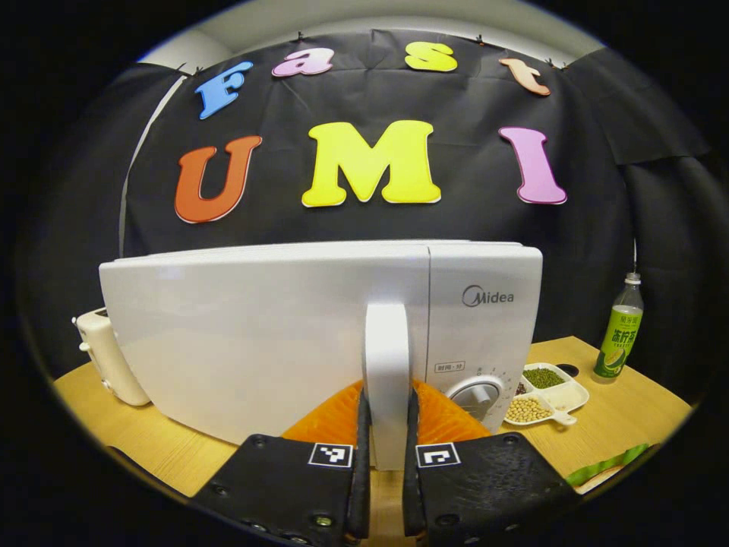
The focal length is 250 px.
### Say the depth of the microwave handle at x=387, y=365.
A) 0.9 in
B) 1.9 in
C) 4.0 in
C)

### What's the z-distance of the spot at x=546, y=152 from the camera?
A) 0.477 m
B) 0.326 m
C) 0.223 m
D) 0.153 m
A)

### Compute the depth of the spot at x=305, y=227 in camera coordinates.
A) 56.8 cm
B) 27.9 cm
A)

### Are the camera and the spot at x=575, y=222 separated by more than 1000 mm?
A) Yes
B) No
B)

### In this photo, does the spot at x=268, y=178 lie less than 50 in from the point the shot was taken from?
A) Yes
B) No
A)

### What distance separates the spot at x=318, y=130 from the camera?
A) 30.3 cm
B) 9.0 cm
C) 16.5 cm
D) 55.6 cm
D)

